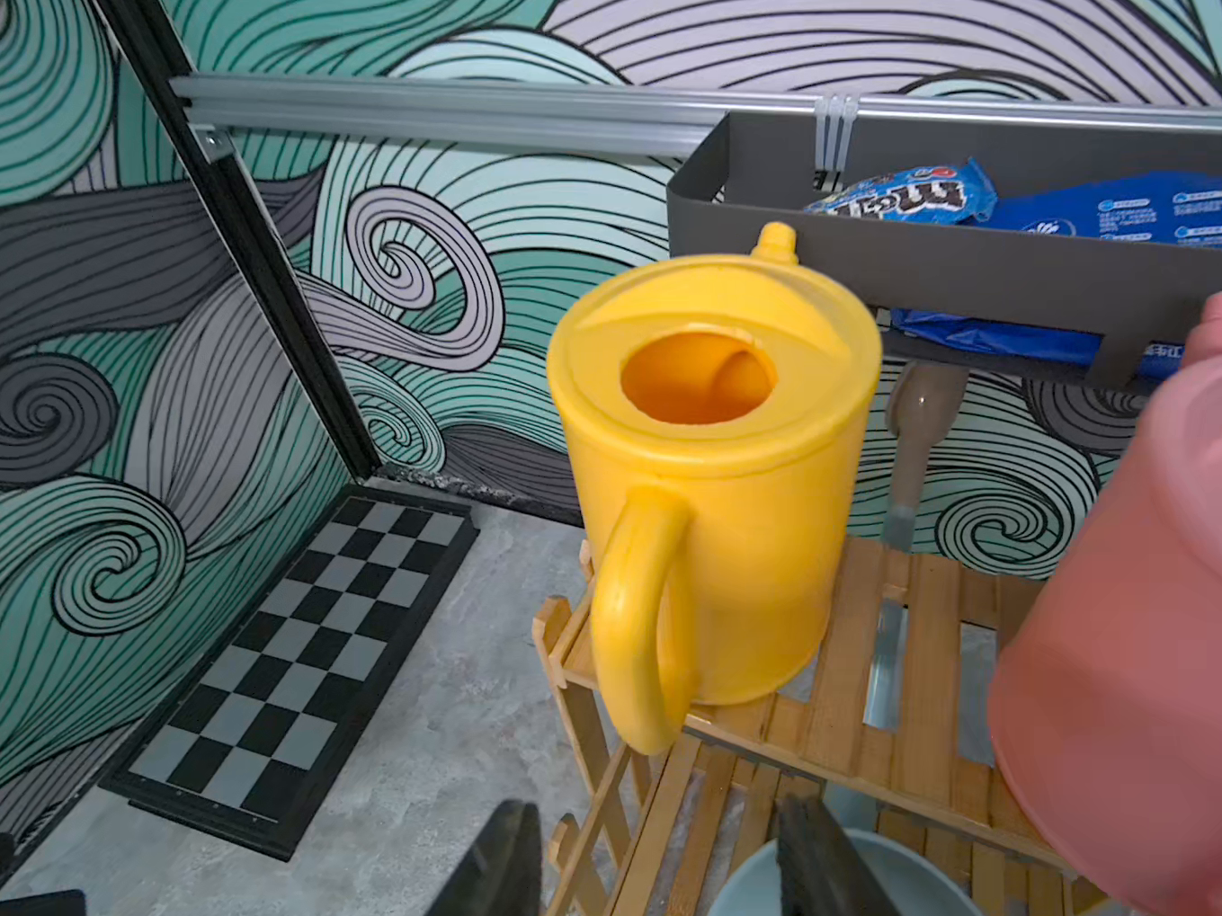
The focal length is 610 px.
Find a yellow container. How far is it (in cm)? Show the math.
Position in the image: (712, 360)
Opposite edges: (697, 256), (769, 692)
Apparent size = sqrt((769 - 697)^2 + (692 - 256)^2) = 442 px
Real size ≈ 14.5 cm
Depth = focal length * real size / apparent size = 610 * 14.5 / 442 = 20.0 cm
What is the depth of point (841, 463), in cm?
16.6
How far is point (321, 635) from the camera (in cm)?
54.4
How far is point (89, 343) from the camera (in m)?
0.49
